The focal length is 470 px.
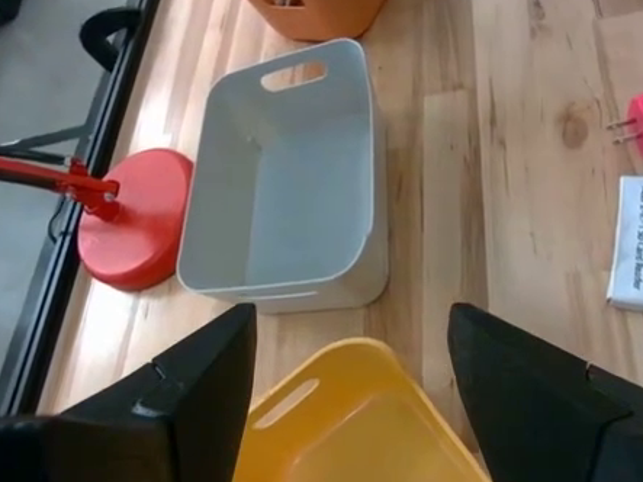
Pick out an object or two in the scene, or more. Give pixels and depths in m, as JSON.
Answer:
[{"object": "yellow bin", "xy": [353, 418], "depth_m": 0.316}]

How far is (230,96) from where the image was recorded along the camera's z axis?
0.406m

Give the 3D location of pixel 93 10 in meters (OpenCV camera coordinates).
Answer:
(-1.420, -1.432, 2.911)

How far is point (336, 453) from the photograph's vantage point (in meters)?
0.312

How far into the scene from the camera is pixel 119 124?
0.574 meters

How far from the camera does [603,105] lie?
0.347 meters

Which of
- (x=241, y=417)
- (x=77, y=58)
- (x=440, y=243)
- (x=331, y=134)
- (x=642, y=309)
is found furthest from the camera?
(x=77, y=58)

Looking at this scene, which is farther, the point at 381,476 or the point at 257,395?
the point at 257,395

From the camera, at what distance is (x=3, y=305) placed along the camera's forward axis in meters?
2.127

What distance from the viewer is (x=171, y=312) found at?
422mm

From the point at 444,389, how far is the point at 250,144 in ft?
0.898

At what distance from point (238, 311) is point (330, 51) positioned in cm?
31.6

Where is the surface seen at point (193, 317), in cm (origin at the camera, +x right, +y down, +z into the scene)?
(-11.2, 6.7, 41.1)

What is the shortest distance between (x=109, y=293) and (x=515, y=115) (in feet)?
1.325

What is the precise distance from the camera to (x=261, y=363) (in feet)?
1.201

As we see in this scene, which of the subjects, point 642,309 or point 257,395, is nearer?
point 642,309

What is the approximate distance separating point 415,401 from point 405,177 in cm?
18.0

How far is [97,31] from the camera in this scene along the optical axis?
24.72 inches
